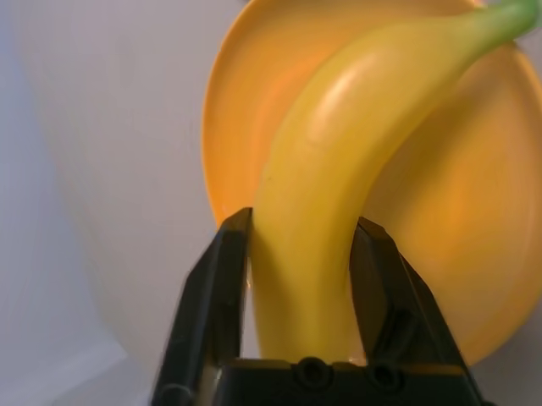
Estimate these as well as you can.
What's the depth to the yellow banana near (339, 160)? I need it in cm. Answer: 9.5 cm
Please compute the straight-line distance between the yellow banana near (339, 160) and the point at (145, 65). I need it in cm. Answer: 24.1 cm
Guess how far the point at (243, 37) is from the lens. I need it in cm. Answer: 17.2 cm
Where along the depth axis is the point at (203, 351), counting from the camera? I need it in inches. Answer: 2.7 in
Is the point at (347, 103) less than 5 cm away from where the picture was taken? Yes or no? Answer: no
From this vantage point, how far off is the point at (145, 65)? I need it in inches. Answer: 10.9 in
